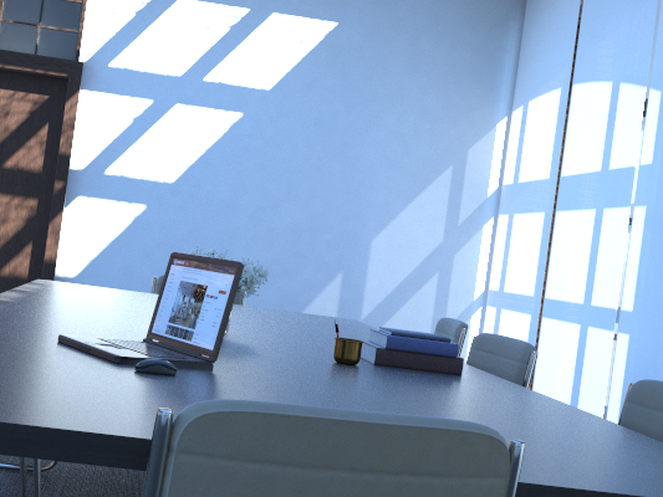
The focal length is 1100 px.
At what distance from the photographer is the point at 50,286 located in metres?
5.48

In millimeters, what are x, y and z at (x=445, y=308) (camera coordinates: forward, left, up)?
(9258, -946, -501)

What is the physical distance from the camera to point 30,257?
874cm

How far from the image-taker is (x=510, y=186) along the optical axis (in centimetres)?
901

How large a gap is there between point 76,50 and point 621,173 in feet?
14.2

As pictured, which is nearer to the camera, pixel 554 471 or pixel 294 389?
pixel 554 471

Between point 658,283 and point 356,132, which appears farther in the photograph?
point 356,132

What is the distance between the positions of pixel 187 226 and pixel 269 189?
0.74 meters

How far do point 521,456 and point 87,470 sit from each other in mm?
3816

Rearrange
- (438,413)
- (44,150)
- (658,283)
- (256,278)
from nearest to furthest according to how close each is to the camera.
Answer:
(438,413)
(256,278)
(658,283)
(44,150)

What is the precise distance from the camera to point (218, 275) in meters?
2.89

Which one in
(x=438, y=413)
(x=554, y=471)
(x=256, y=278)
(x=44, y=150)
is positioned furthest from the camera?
(x=44, y=150)

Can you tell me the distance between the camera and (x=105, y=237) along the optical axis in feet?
28.8

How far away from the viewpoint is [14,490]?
453 cm

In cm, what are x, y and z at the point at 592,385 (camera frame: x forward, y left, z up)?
(694, -161, -85)

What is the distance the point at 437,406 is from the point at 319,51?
669 cm

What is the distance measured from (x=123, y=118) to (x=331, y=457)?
24.9 feet

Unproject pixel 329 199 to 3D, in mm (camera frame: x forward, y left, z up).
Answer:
(9085, 24, 404)

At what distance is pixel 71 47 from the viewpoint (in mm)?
8674

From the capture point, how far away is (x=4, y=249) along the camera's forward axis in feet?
28.6

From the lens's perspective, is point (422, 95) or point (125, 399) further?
point (422, 95)

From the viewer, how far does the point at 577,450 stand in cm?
228

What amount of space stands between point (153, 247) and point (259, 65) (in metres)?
1.72
